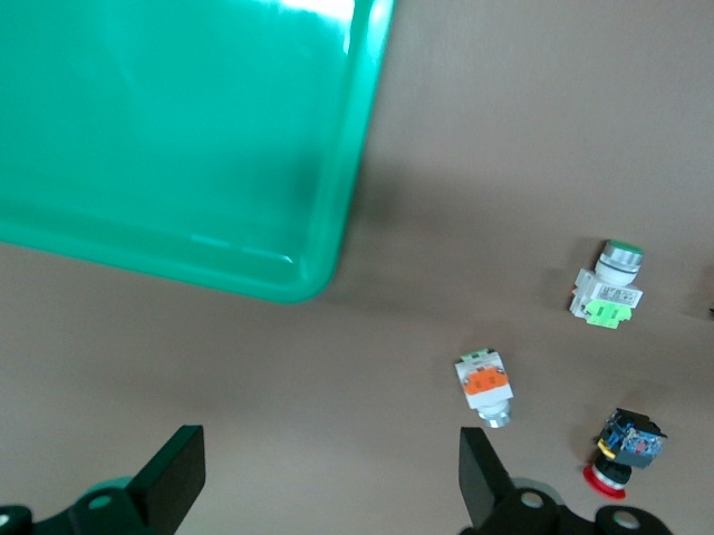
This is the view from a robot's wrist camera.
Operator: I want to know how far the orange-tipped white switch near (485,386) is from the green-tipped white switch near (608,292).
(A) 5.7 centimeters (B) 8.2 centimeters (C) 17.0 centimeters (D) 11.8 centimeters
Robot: (D)
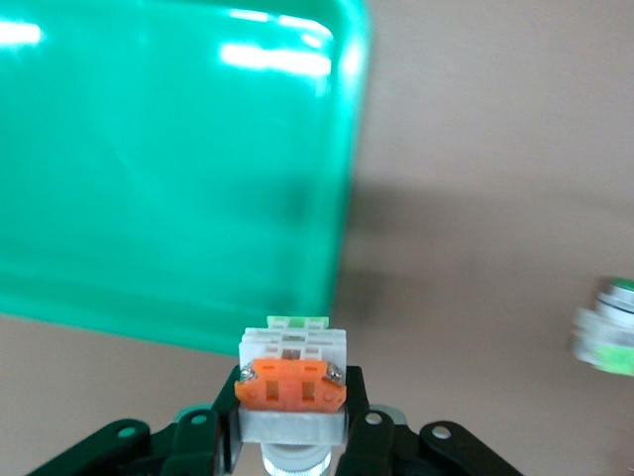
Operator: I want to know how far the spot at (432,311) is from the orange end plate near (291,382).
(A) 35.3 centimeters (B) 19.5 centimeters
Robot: (B)
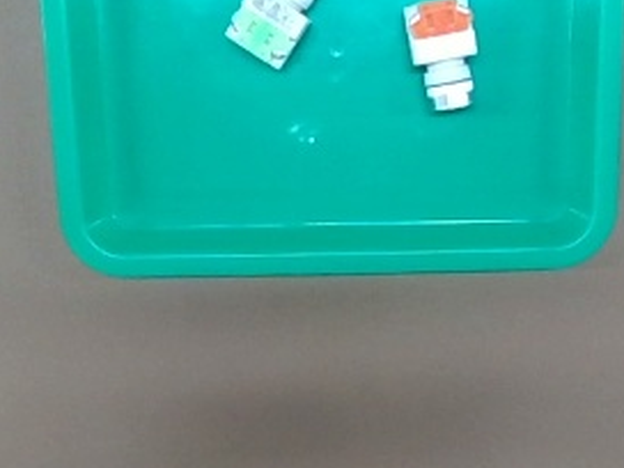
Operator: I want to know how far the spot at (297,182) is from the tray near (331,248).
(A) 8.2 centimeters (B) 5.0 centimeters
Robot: (B)
